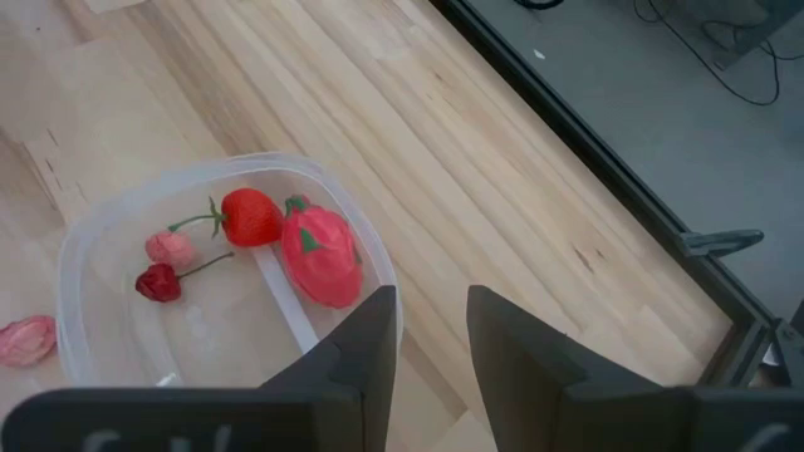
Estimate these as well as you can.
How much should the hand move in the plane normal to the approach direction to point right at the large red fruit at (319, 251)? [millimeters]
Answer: 59 millimeters left, 43 millimeters down
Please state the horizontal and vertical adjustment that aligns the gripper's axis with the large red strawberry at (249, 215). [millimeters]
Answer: 106 millimeters left, 27 millimeters down
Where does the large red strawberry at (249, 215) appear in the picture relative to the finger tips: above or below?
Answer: above
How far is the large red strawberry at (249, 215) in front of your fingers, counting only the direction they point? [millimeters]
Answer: 148 millimeters
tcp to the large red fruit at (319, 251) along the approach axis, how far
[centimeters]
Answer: 12.8 centimeters
